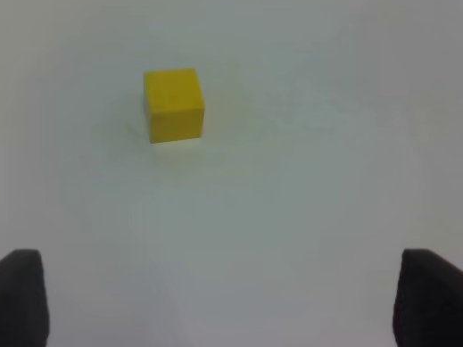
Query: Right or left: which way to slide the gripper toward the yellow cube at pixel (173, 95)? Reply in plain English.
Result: Left, as far as I can tell.
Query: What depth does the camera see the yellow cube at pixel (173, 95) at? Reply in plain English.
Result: I'd estimate 383 millimetres.
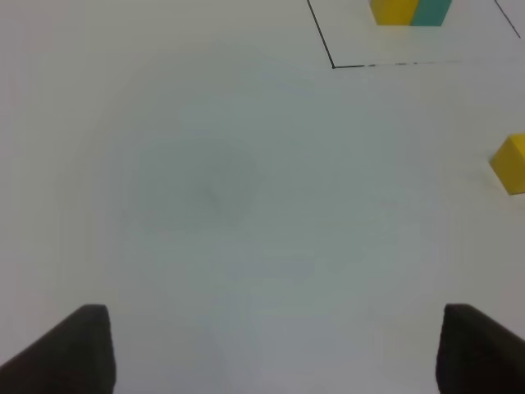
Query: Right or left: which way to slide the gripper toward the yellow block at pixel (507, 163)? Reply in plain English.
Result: Right, as far as I can tell.
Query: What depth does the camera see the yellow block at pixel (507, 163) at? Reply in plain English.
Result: I'd estimate 436 millimetres.
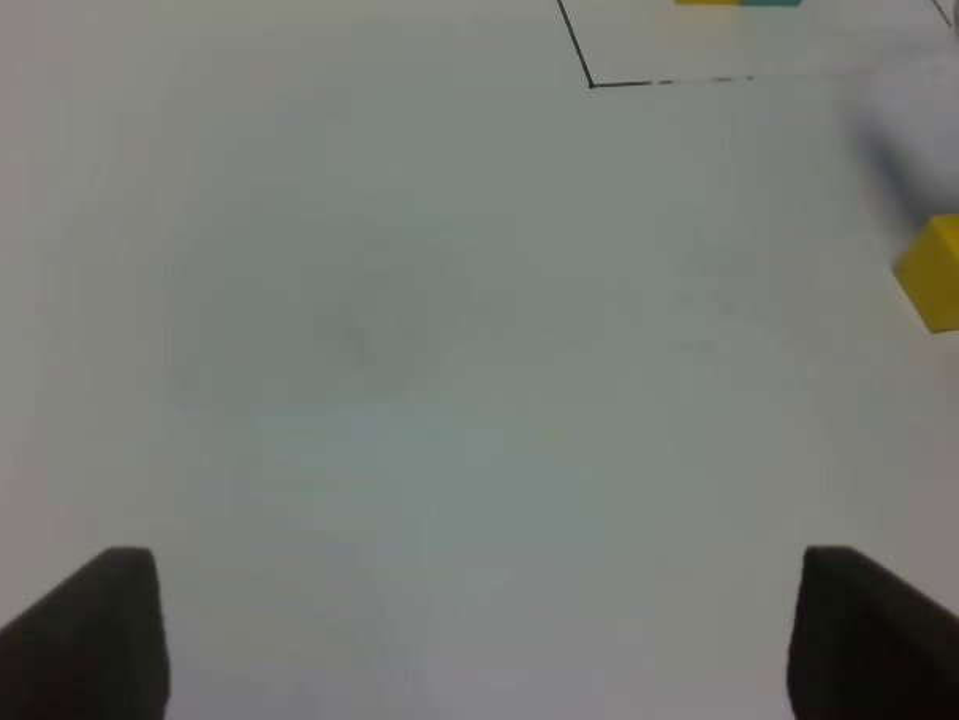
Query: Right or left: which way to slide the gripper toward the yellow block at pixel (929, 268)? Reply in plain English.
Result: Right, as far as I can tell.
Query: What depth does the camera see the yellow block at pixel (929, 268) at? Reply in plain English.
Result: I'd estimate 434 millimetres.
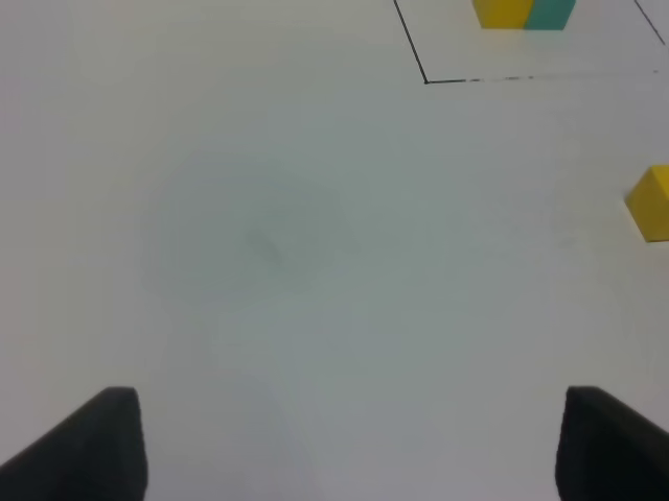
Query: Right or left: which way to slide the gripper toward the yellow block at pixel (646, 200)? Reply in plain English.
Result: Right, as far as I can tell.
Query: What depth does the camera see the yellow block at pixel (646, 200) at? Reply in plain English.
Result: I'd estimate 437 millimetres.
